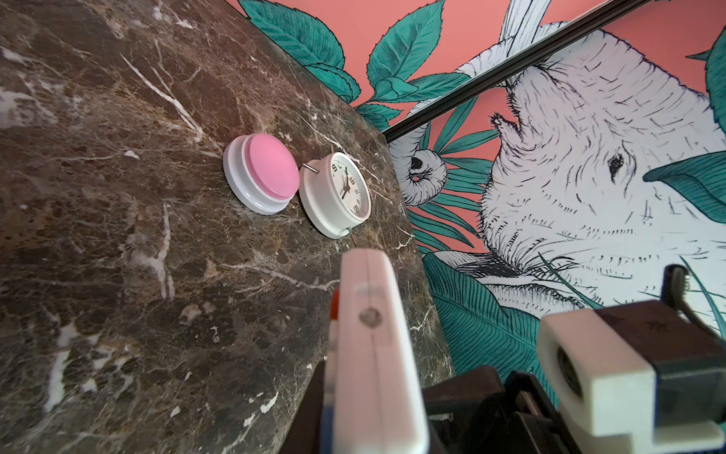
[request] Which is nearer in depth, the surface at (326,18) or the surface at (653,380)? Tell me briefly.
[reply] The surface at (653,380) is the nearer one.
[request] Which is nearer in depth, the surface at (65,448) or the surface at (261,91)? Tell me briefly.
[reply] The surface at (65,448) is the nearer one.
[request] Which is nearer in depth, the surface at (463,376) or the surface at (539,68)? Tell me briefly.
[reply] The surface at (463,376) is the nearer one.
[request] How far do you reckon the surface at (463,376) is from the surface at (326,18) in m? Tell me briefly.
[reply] Around 0.542 metres.
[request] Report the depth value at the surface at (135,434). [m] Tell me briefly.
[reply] Roughly 0.164 metres.
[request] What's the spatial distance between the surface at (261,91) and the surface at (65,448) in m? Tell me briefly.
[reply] Around 0.360 metres.
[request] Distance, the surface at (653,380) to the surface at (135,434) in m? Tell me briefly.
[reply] It comes to 0.249 metres.
